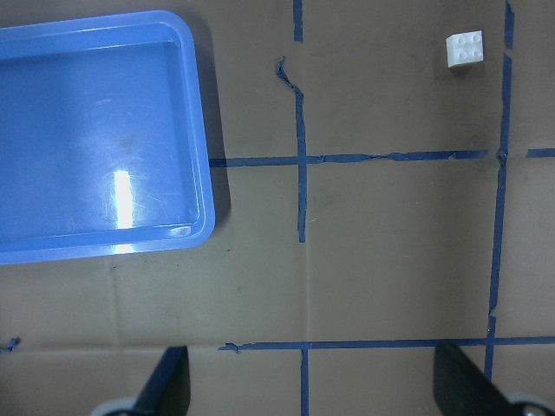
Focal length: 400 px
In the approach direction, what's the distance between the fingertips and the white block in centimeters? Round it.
29cm.
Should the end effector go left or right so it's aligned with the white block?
Right.
